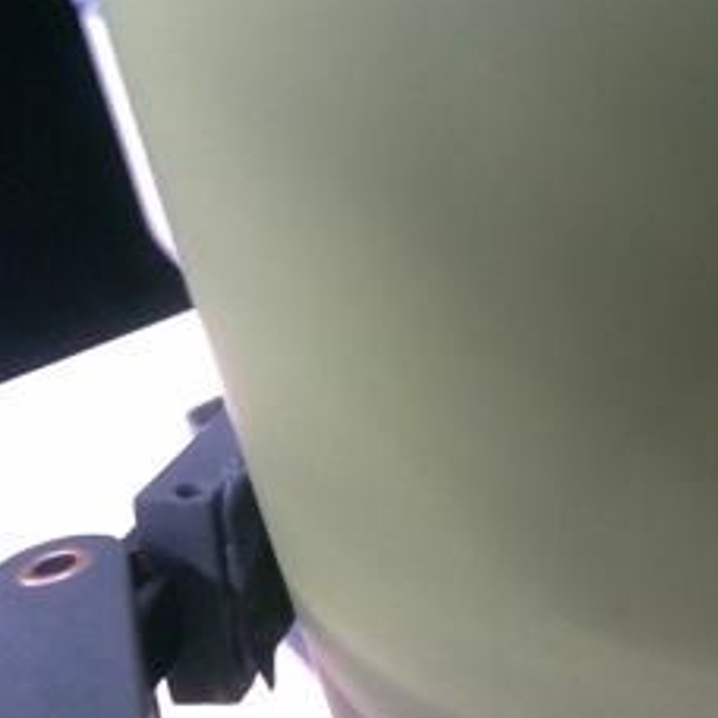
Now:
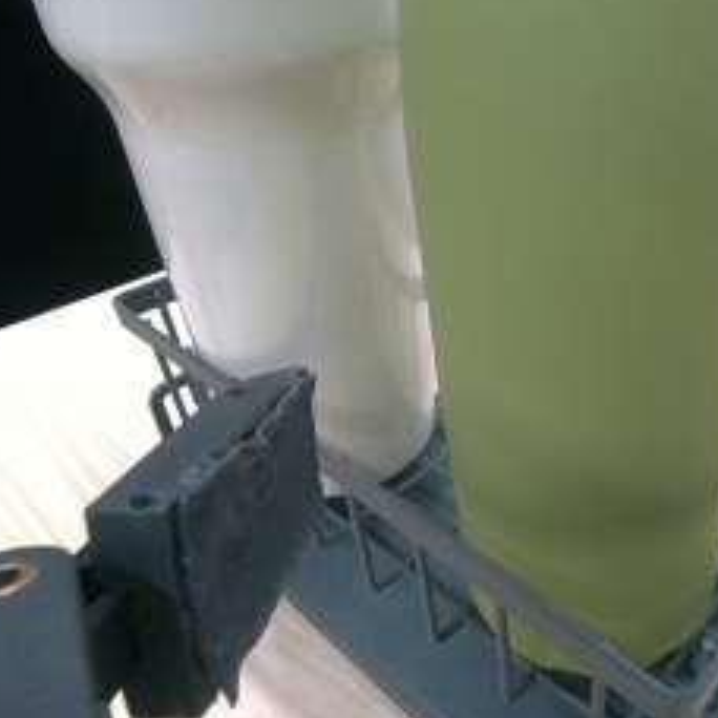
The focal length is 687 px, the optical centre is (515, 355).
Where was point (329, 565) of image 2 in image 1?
hidden
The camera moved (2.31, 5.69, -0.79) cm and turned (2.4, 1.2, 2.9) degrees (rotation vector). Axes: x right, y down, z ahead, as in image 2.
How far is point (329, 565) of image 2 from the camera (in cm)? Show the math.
Match in image 1: hidden, so can't triangulate
Depth ≈ 24.9 cm
